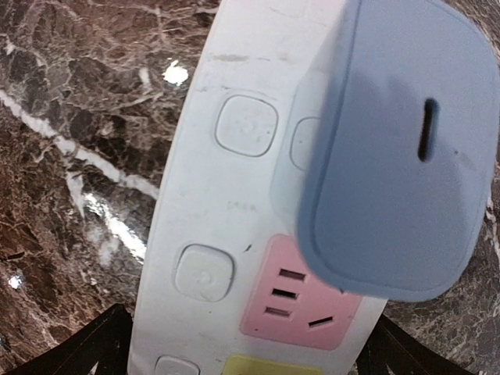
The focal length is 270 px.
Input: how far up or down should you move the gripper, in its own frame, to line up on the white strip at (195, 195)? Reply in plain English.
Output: That's 5.5 centimetres up, gripper frame.
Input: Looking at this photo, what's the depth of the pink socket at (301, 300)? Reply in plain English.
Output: That's 7.0 centimetres.
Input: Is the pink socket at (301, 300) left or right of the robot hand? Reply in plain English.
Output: That's right.
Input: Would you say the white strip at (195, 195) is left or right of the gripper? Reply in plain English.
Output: My answer: left.
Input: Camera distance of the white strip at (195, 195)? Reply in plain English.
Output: That's 7.0 centimetres.
